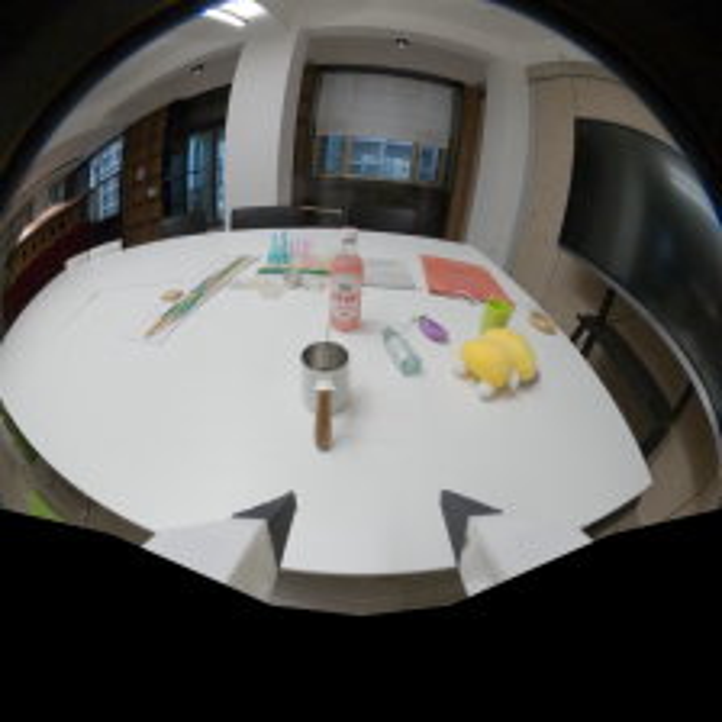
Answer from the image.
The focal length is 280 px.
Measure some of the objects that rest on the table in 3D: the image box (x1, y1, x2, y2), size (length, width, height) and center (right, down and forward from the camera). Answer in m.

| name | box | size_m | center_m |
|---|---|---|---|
| metal cup with wooden handle | [316, 377, 335, 451] | [0.050, 0.021, 0.092] | [-0.047, 0.077, 0.364] |

